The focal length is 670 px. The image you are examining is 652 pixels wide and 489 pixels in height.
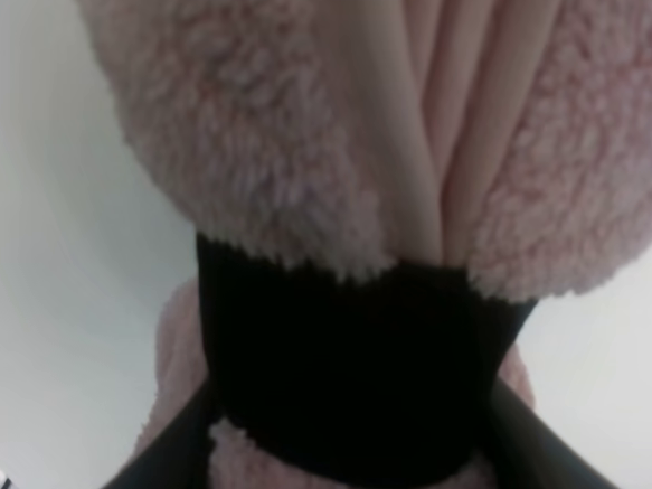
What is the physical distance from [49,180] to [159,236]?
3.5 centimetres

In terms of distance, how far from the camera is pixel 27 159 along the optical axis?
0.20 m

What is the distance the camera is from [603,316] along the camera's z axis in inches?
8.59

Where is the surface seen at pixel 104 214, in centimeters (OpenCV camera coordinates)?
(-6.7, -0.9, 20.5)

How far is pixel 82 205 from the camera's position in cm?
20.4

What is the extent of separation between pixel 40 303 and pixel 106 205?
4.3cm

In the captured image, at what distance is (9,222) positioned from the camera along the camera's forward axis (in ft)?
0.68

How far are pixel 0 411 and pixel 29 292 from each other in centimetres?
5.4

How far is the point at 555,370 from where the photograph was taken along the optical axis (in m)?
0.23

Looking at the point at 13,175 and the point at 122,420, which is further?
the point at 122,420

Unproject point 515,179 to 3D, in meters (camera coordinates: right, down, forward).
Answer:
(0.020, -0.007, 0.072)

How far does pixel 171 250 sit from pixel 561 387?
5.45 inches

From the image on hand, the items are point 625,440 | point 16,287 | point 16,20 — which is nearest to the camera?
point 625,440

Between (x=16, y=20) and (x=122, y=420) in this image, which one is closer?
(x=16, y=20)

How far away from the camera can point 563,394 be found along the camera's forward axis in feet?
0.76

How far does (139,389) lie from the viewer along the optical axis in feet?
0.78

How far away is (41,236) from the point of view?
20.9 cm
